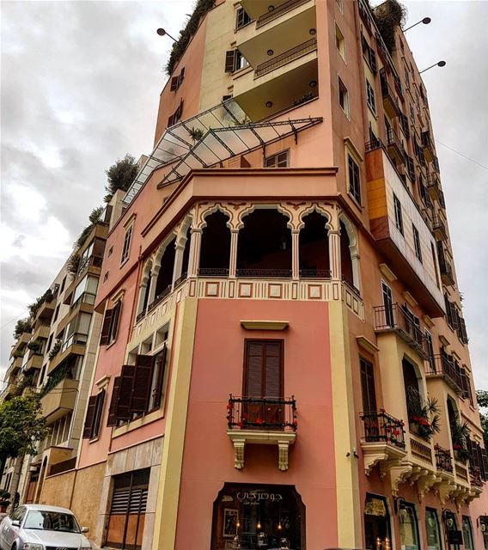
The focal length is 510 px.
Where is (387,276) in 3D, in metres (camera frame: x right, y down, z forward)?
(5.73, 0.05, 20.12)

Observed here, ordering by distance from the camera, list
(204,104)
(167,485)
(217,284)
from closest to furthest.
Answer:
(167,485), (217,284), (204,104)

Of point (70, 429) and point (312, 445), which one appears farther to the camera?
point (70, 429)

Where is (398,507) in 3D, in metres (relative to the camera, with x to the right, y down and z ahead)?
(4.79, 7.21, 15.67)

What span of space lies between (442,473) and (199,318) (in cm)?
1086

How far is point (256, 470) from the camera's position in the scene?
44.9 feet

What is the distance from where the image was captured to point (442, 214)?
36625 millimetres

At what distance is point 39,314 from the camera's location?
46625mm

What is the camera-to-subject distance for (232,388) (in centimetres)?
1467

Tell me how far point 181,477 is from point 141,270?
32.9 feet

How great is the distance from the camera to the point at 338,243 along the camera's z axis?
16656 millimetres

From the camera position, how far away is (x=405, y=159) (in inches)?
1061

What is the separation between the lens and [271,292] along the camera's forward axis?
16.0 meters

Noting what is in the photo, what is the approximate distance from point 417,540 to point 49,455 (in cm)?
1946

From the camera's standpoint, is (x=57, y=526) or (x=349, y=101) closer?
(x=57, y=526)

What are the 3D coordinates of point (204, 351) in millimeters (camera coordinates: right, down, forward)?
(-1204, 2317, 15219)

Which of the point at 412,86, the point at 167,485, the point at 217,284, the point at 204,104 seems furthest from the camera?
the point at 412,86

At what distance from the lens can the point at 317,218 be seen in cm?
1859

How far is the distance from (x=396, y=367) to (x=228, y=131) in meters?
11.0

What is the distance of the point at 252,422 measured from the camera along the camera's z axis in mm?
13805

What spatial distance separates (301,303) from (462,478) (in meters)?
12.1

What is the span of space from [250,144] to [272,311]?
341 inches

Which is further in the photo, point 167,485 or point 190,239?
point 190,239
